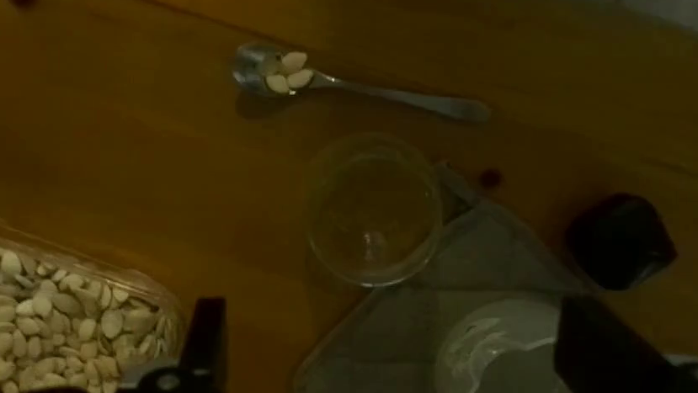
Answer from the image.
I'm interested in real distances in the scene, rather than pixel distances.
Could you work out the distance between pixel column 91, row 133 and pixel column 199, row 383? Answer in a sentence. A string stretched from pixel column 91, row 133 to pixel column 199, row 383 would measure 35.3 cm.
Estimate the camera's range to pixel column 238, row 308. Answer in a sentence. Seen from the camera, pixel column 238, row 308 lies at a depth of 43.5 cm.
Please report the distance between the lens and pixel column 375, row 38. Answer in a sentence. Pixel column 375, row 38 has a depth from the camera of 41.4 cm.
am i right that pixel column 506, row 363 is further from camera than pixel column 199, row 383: Yes.
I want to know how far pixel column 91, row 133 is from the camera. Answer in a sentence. Pixel column 91, row 133 appears at a camera distance of 42.1 cm.
